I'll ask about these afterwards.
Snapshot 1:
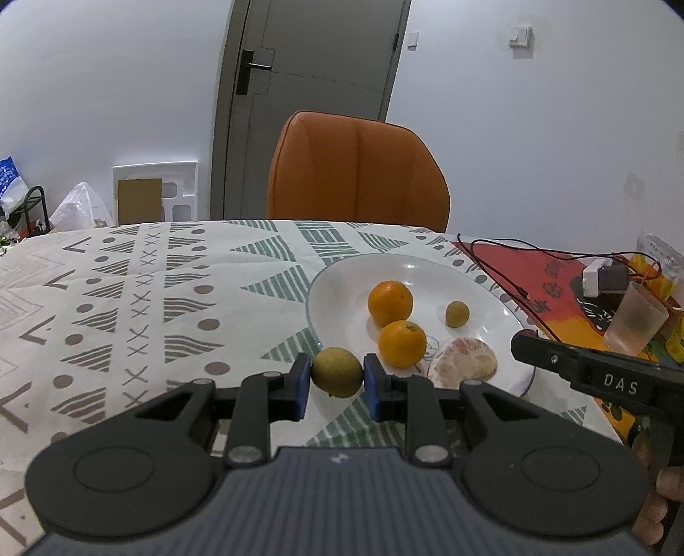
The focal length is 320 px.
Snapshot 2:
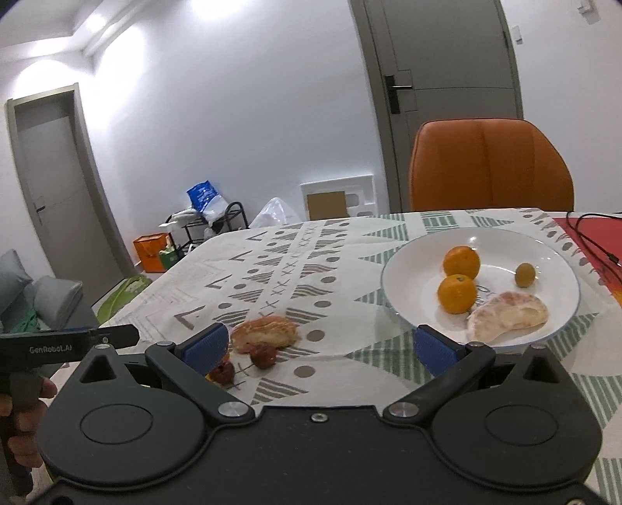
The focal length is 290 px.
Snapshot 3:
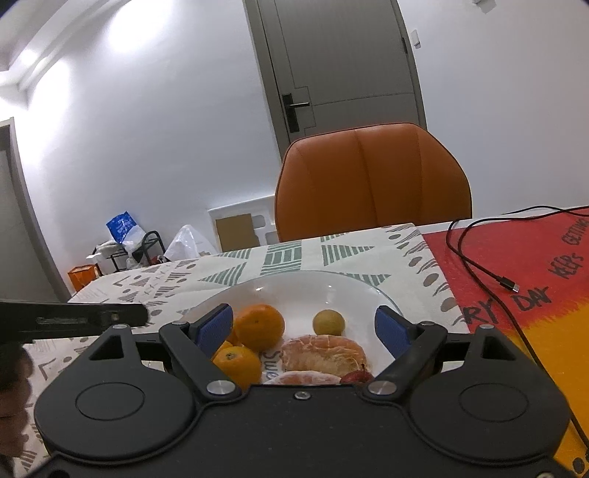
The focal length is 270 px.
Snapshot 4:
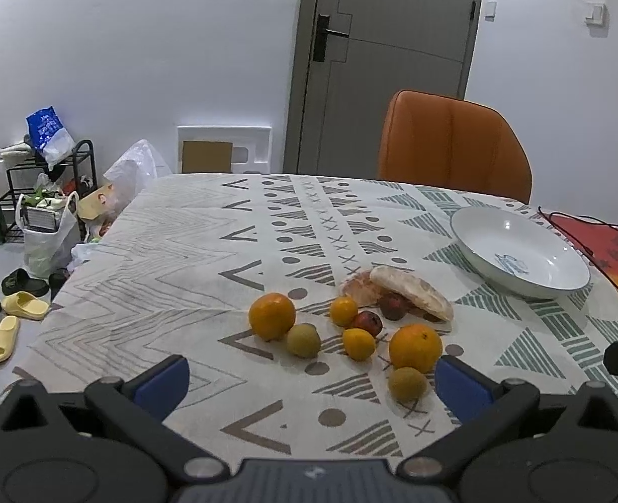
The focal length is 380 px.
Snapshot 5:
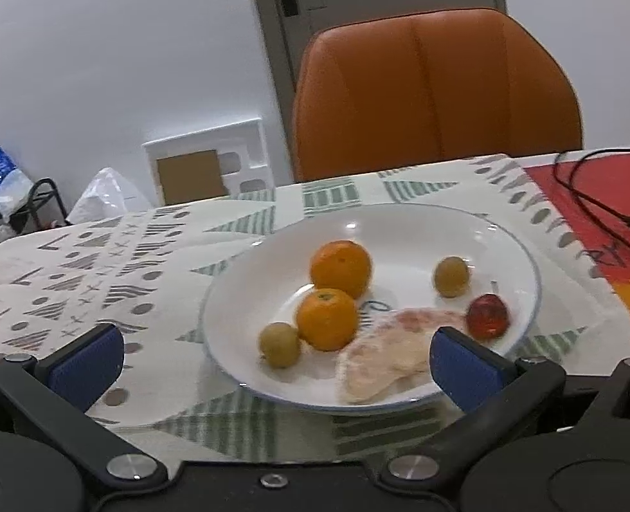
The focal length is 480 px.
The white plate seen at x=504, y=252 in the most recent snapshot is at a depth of 295 mm.
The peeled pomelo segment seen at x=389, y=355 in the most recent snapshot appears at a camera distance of 256 mm.
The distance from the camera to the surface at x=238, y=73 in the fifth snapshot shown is 1599 mm.
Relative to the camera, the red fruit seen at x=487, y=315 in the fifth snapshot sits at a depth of 247 mm.
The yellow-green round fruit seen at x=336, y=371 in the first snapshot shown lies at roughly 133 mm from the camera.
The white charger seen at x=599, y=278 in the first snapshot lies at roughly 449 mm from the camera.
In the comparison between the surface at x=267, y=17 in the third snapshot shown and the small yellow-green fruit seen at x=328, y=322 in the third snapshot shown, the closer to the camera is the small yellow-green fruit seen at x=328, y=322 in the third snapshot shown.
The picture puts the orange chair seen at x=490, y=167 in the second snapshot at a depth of 644 mm.
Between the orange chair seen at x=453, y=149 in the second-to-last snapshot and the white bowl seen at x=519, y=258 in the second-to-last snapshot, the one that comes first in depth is the white bowl.
